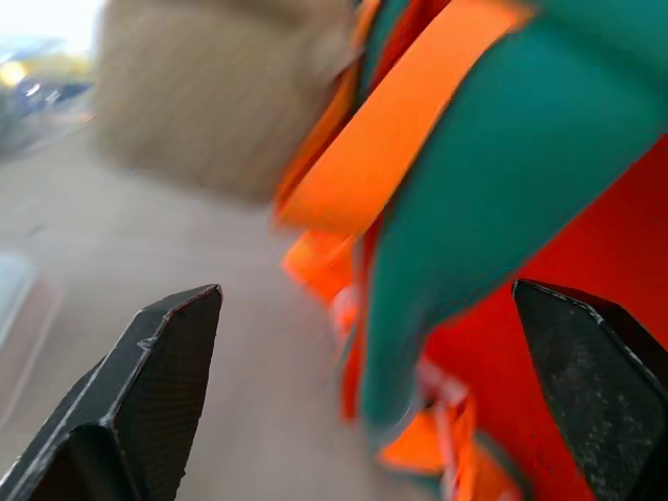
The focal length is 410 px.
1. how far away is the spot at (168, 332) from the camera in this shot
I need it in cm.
I'd estimate 7.2 cm.
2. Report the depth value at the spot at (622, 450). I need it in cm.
Estimated at 6.5 cm.
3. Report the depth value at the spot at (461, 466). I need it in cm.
Roughly 14.9 cm from the viewpoint.
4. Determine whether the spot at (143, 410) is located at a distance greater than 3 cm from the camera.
Yes
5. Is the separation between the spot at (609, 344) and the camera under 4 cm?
No
